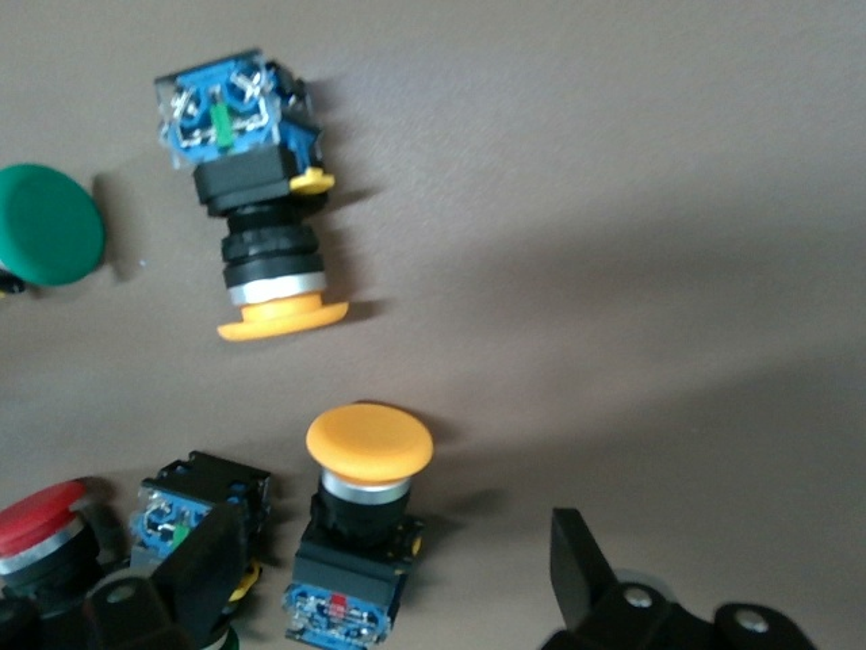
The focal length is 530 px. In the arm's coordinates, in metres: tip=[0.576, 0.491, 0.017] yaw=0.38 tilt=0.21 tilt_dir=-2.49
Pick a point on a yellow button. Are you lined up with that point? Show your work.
Yellow button: pixel (368, 443)
Spot straight below the gripper: (401, 517)
Gap right in the image ~ -0.008 m
Gap up in the image ~ 0.027 m
Image right, in the arm's axes = (cos(yaw), sin(yaw)) = (cos(0.38), sin(0.38)) = (0.929, 0.371)
Image up, in the arm's axes = (-sin(yaw), cos(yaw)) = (-0.371, 0.929)
Move = gap right * image right + gap up * image up = -0.008 * (0.929, 0.371) + 0.027 * (-0.371, 0.929) = (-0.017, 0.022) m
Goal = tip + move = (0.576, 0.491) + (-0.017, 0.022) = (0.559, 0.513) m
Distance to move = sqrt((-0.017)**2 + 0.022**2) = 0.028 m
Lined up (within 0.02 m)? 0.028 >= 0.02, so no
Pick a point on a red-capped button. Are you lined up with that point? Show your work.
Red-capped button: pixel (31, 520)
Spot straight below the gripper: (401, 517)
Gap right in the image ~ -0.132 m
Gap up in the image ~ -0.009 m
Image right, in the arm's axes = (cos(yaw), sin(yaw)) = (cos(0.38), sin(0.38)) = (0.929, 0.371)
Image up, in the arm's axes = (-sin(yaw), cos(yaw)) = (-0.371, 0.929)
Move = gap right * image right + gap up * image up = -0.132 * (0.929, 0.371) + (-0.009) * (-0.371, 0.929) = (-0.119, -0.057) m
Goal = tip + move = (0.576, 0.491) + (-0.119, -0.057) = (0.457, 0.434) m
Distance to move = sqrt((-0.119)**2 + (-0.057)**2) = 0.132 m
Lined up (within 0.02 m)? 0.132 >= 0.02, so no
